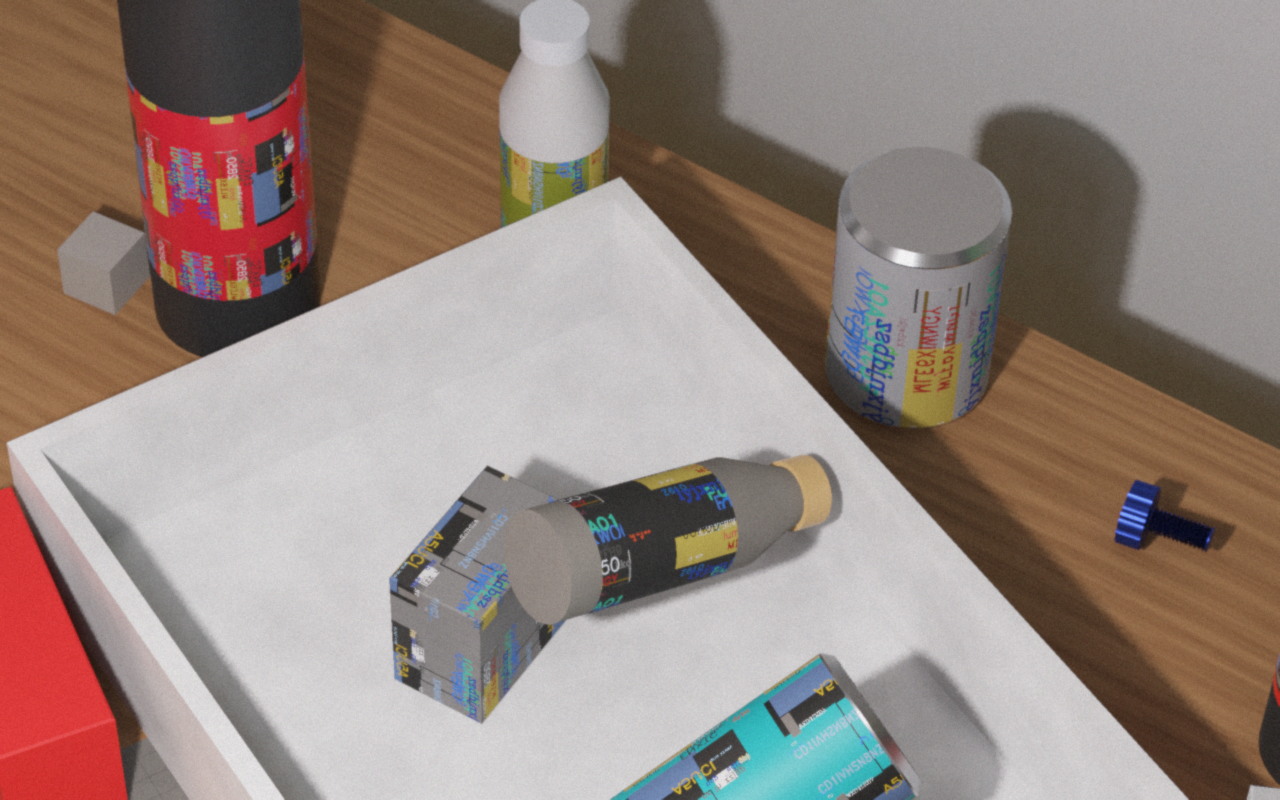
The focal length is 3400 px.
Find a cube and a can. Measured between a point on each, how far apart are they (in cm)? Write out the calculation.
Cube: pixel (103, 263), depth ≈ 153.4 cm
Can: pixel (916, 286), depth ≈ 144.3 cm
Difference in the image plane ≈ 36.0 cm
Depth difference = 153.4 - 144.3 = 9.1 cm
Total distance = √(difference in the image plane² + depth difference²) = √(36.0² + 9.1²) = 37.1 cm
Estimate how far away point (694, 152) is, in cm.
184.1
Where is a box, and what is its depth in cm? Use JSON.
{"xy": [466, 603], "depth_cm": 135.1}
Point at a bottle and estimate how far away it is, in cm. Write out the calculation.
Position in the image: (552, 114)
Opposite edges: (500, 114), (608, 114)
Size in pixels = 608 - 500 = 108 px
Actual size ≈ 4.7 cm
Distance = focal length × actual size / size in pixels = 3400 × 4.7 / 108 = 148.0 cm
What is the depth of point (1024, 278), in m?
1.748
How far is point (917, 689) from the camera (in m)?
1.412
